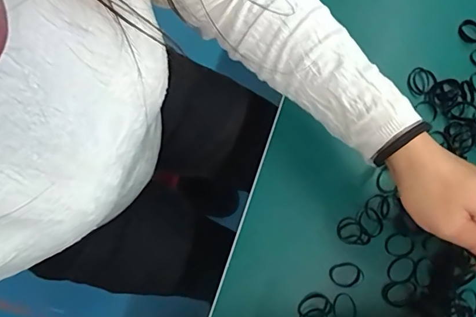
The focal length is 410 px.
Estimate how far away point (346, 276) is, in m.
0.39
